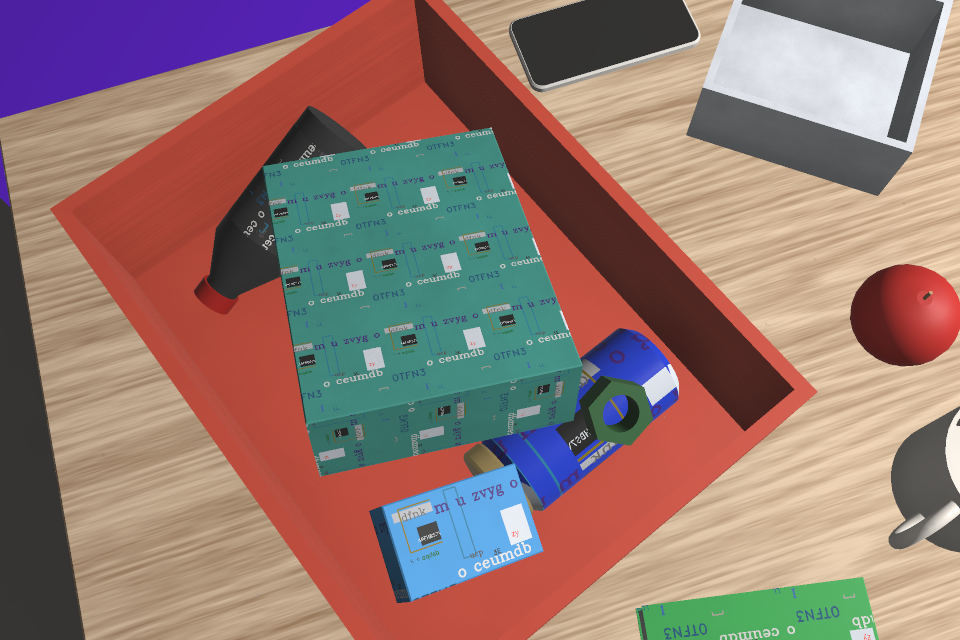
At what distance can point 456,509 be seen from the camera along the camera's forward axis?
1.854ft

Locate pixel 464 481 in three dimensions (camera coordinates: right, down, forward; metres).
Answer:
(-0.009, 0.097, 0.572)

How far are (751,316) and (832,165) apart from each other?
0.135 meters

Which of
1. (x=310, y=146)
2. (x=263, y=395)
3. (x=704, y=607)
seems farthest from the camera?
(x=263, y=395)

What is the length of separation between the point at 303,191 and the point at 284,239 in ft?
0.132

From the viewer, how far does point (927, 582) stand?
645 millimetres

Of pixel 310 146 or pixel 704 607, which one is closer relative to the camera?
pixel 704 607

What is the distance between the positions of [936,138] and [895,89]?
0.052 m

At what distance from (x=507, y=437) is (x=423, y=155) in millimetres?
190

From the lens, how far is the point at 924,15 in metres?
0.744

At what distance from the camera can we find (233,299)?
27.69 inches

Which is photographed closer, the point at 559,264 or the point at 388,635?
the point at 388,635

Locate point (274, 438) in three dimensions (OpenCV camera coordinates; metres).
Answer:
(-0.148, 0.085, 0.685)

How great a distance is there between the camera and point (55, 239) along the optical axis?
0.747 m

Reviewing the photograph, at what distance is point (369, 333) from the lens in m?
0.526

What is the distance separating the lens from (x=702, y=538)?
658 mm

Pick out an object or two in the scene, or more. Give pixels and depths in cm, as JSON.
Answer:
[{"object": "phone", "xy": [599, 38], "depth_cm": 79.1}, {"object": "mug", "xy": [929, 485], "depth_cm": 61.1}]

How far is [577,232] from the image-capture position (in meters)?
0.709
